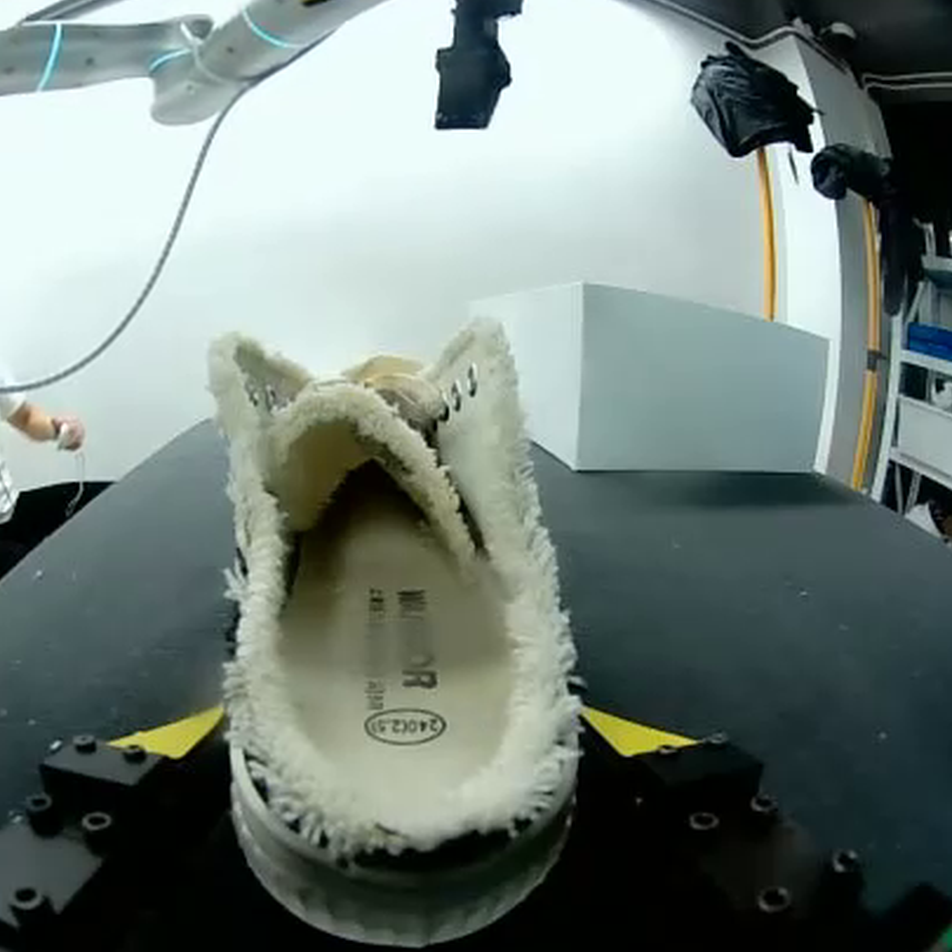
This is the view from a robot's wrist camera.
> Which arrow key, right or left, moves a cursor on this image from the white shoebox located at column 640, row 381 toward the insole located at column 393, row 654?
left
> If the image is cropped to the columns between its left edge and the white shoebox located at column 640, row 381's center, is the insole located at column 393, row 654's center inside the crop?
yes
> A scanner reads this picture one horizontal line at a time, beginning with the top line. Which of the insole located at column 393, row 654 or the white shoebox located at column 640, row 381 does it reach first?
the white shoebox
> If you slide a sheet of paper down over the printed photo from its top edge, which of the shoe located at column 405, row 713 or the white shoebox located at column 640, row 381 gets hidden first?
the white shoebox
